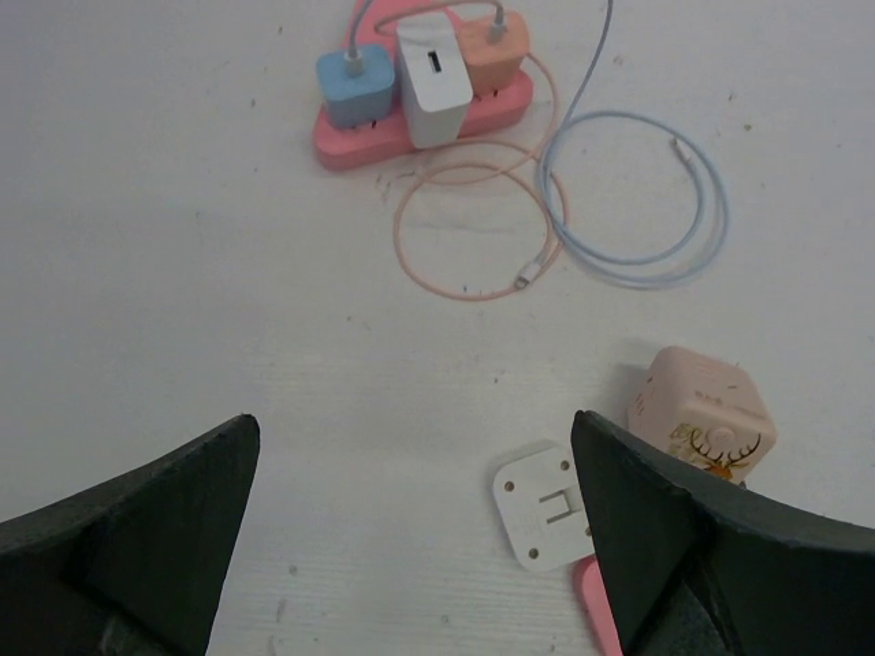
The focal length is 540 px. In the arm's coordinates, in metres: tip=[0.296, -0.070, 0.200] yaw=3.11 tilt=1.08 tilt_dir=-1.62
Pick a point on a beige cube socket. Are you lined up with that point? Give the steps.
Beige cube socket: pixel (700, 410)
Where the gripper would land if it went straight down: (414, 443)
Error right in the picture ≈ 0.144 m
Error up in the picture ≈ 0.015 m
Picture right, in the arm's axes = (cos(yaw), sin(yaw)) = (cos(3.11), sin(3.11)) = (-1.000, 0.032)
Picture up, in the arm's axes = (-sin(yaw), cos(yaw)) = (-0.032, -1.000)
Move = error right · picture right + error up · picture up = 0.144 · (-1.000, 0.032) + 0.015 · (-0.032, -1.000) = (-0.144, -0.010) m
Target = tip + move = (0.296, -0.070) + (-0.144, -0.010) = (0.152, -0.080) m
Distance to move = √((-0.144)² + (-0.010)²) = 0.144 m
Lined up (within 0.02 m)? 0.144 ≥ 0.02, so no
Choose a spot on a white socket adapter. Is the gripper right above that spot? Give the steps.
White socket adapter: pixel (536, 488)
Where the gripper would land if it went straight down: (414, 443)
Error right in the picture ≈ 0.072 m
Error up in the picture ≈ -0.026 m
Picture right, in the arm's axes = (cos(yaw), sin(yaw)) = (cos(3.11), sin(3.11)) = (-1.000, 0.032)
Picture up, in the arm's axes = (-sin(yaw), cos(yaw)) = (-0.032, -1.000)
Move = error right · picture right + error up · picture up = 0.072 · (-1.000, 0.032) + (-0.026) · (-0.032, -1.000) = (-0.071, 0.028) m
Target = tip + move = (0.296, -0.070) + (-0.071, 0.028) = (0.225, -0.042) m
Distance to move = √((-0.071)² + 0.028²) = 0.076 m
Lined up (within 0.02 m)? 0.076 ≥ 0.02, so no
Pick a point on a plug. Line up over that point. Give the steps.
Plug: pixel (494, 48)
Where the gripper would land if it went straight down: (414, 443)
Error right in the picture ≈ 0.042 m
Error up in the picture ≈ 0.221 m
Picture right, in the arm's axes = (cos(yaw), sin(yaw)) = (cos(3.11), sin(3.11)) = (-1.000, 0.032)
Picture up, in the arm's axes = (-sin(yaw), cos(yaw)) = (-0.032, -1.000)
Move = error right · picture right + error up · picture up = 0.042 · (-1.000, 0.032) + 0.221 · (-0.032, -1.000) = (-0.049, -0.220) m
Target = tip + move = (0.296, -0.070) + (-0.049, -0.220) = (0.247, -0.290) m
Distance to move = √((-0.049)² + (-0.220)²) = 0.225 m
Lined up already (within 0.02 m)? 0.225 ≥ 0.02, so no
